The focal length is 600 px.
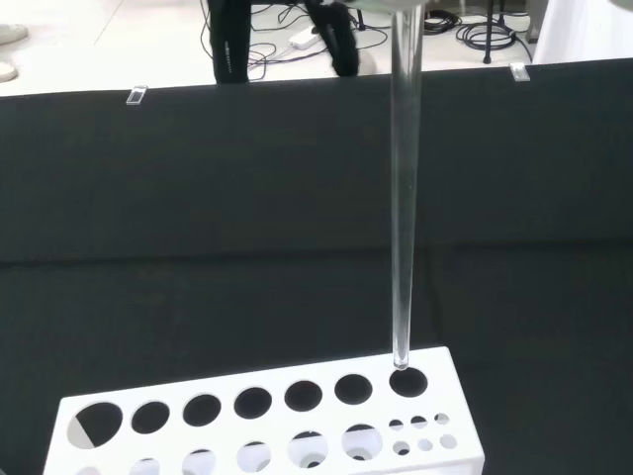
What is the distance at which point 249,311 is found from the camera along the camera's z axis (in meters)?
0.512

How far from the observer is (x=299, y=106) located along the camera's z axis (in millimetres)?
770

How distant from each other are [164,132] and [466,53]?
2182 mm

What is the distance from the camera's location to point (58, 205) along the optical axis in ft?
2.101

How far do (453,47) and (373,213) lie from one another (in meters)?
2.330

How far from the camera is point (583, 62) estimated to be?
81.3 cm

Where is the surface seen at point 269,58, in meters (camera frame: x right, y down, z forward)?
(-0.221, -0.798, 2.691)

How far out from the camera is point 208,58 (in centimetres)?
274.2

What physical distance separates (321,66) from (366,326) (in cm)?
226.5

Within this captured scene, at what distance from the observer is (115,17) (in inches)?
125.22

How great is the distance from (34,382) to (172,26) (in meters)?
2.885

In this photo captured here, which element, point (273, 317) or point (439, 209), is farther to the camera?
point (439, 209)

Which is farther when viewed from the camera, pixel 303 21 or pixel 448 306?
pixel 303 21

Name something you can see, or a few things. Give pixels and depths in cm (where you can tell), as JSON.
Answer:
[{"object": "thin glass rod", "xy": [403, 199]}, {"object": "white test tube rack", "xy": [256, 426], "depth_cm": 33.8}]

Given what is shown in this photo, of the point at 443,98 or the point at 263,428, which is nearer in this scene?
the point at 263,428

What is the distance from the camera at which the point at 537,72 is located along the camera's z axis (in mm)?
801

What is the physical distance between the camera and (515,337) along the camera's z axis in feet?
1.561

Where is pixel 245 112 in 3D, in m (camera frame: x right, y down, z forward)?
(-0.093, -0.160, 0.766)
